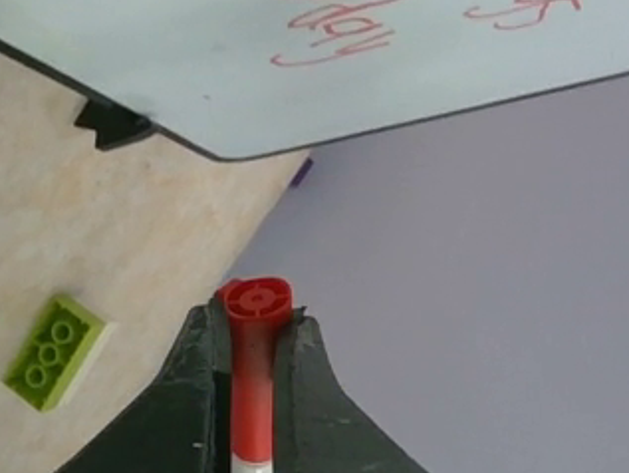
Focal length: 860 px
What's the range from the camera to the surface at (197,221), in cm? About 66.5cm
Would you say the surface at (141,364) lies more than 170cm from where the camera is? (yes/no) No
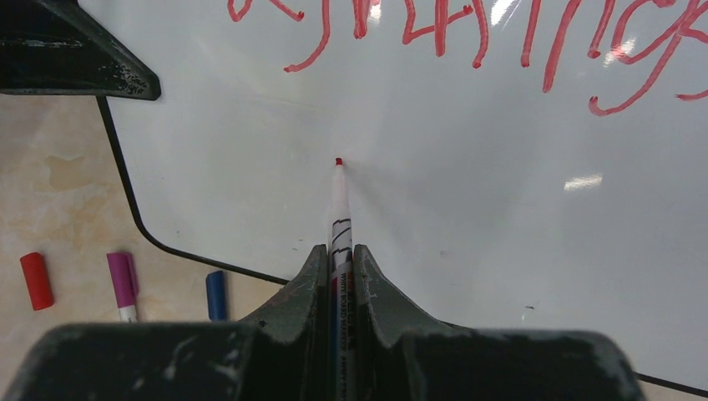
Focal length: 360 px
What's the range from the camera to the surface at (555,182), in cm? About 16.7cm
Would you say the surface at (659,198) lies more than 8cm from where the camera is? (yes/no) Yes
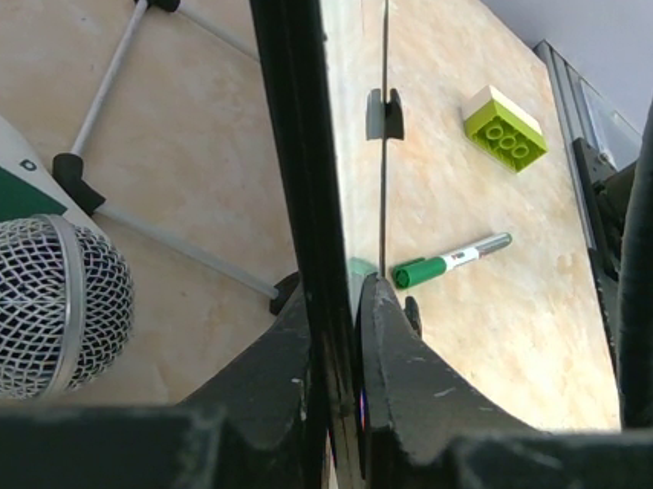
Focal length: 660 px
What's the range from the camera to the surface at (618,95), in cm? About 90.0cm
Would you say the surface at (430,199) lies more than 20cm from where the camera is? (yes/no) Yes
